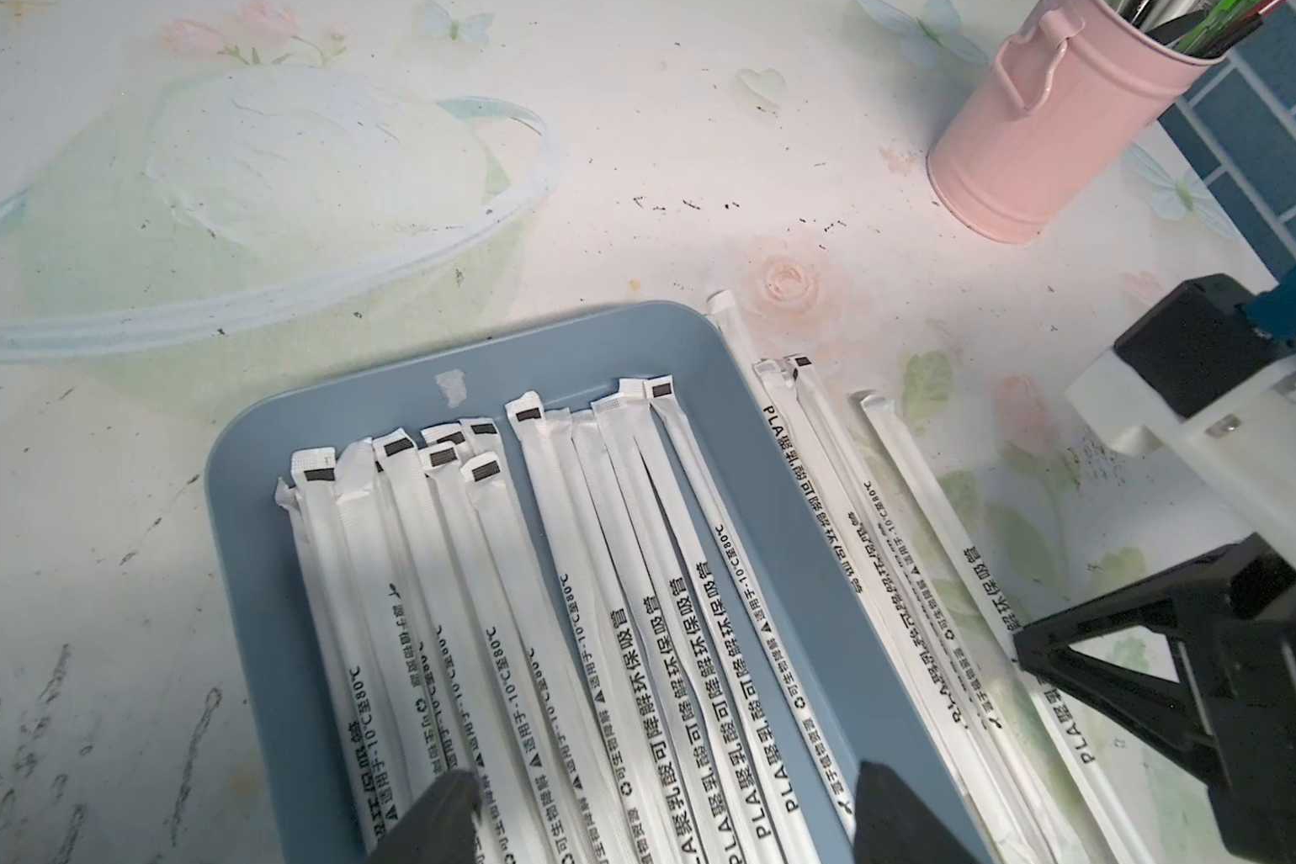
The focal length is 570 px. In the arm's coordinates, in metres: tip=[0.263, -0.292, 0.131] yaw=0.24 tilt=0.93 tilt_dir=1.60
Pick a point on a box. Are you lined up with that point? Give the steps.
Box: pixel (363, 405)
Going straight down, the gripper lands at: (575, 755)
Offset right in the image ≈ -0.084 m
Offset up in the image ≈ 0.106 m
Image right, in the arm's axes = (cos(yaw), sin(yaw)) = (cos(0.24), sin(0.24)) = (0.971, 0.238)
Image up, in the arm's axes = (-sin(yaw), cos(yaw)) = (-0.238, 0.971)
Move = offset right × image right + offset up × image up = -0.084 × (0.971, 0.238) + 0.106 × (-0.238, 0.971) = (-0.107, 0.083) m
Goal = tip + move = (0.263, -0.292) + (-0.107, 0.083) = (0.156, -0.209) m
Distance to move = √((-0.107)² + 0.083²) = 0.135 m
Lined up (within 0.02 m)? 0.135 ≥ 0.02, so no
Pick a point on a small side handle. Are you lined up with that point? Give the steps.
Small side handle: pixel (1055, 28)
Going straight down, the gripper lands at: (575, 755)
Offset right in the image ≈ 0.209 m
Offset up in the image ≈ 0.308 m
Image right, in the arm's axes = (cos(yaw), sin(yaw)) = (cos(0.24), sin(0.24)) = (0.971, 0.238)
Image up, in the arm's axes = (-sin(yaw), cos(yaw)) = (-0.238, 0.971)
Move = offset right × image right + offset up × image up = 0.209 × (0.971, 0.238) + 0.308 × (-0.238, 0.971) = (0.130, 0.349) m
Goal = tip + move = (0.263, -0.292) + (0.130, 0.349) = (0.393, 0.057) m
Distance to move = √(0.130² + 0.349²) = 0.372 m
Lined up (within 0.02 m)? 0.372 ≥ 0.02, so no
